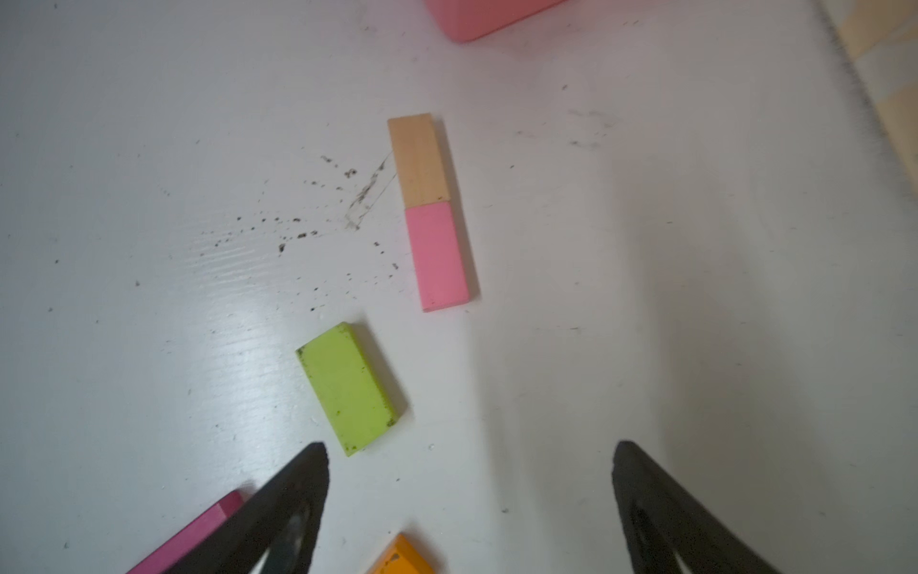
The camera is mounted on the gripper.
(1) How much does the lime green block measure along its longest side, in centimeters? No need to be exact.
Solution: Approximately 6 cm
